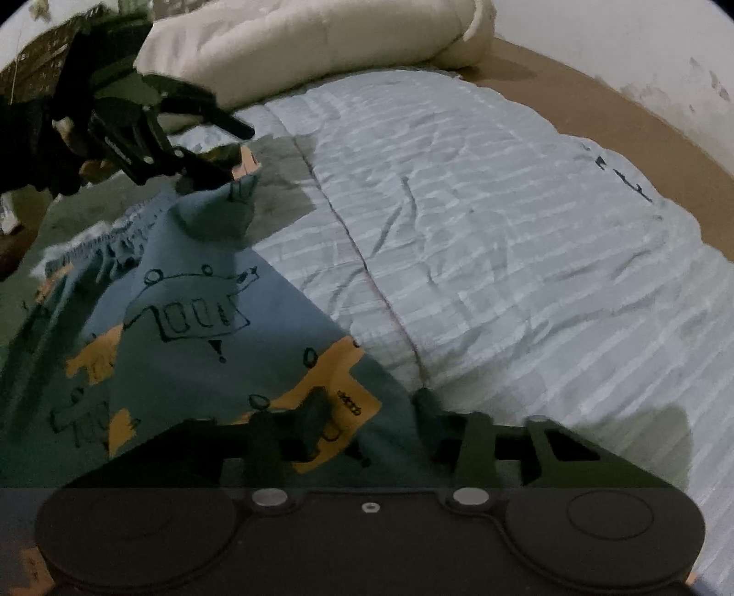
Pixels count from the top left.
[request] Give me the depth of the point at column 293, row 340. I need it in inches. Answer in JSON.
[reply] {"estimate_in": 6.8}
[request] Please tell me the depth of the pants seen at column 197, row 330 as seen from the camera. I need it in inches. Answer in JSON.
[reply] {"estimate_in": 6.2}
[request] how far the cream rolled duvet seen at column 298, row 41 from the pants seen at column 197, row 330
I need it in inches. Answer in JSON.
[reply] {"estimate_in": 18.6}
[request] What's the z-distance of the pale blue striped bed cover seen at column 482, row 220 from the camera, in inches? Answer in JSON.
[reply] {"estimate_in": 8.9}
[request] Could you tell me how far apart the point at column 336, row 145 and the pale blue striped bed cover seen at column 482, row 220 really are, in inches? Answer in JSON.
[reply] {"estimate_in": 6.8}
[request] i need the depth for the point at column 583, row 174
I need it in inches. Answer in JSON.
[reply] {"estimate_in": 10.3}
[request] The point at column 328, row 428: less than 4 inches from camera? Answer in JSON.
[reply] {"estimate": false}
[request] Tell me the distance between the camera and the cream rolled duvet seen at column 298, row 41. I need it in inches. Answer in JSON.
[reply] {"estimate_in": 15.1}
